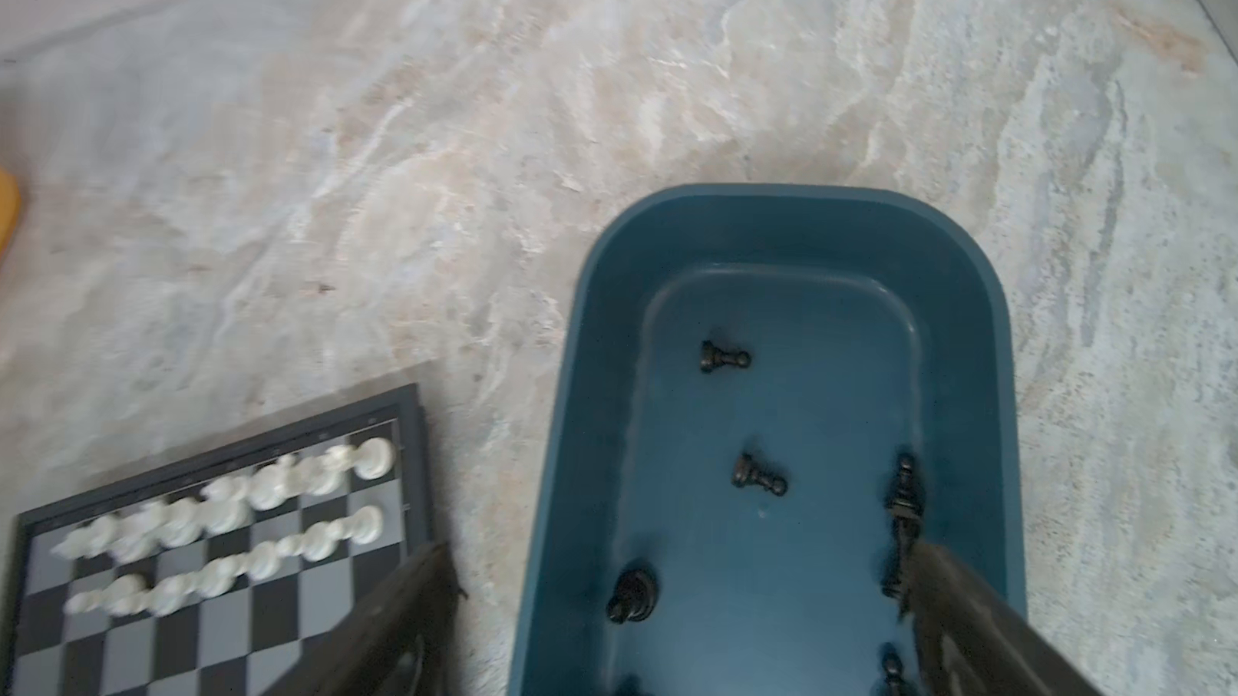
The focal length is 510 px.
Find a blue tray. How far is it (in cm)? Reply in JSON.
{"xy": [844, 283], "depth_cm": 25.9}
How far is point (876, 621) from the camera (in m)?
0.219
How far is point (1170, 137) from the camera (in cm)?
25.5
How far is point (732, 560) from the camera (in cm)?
23.6
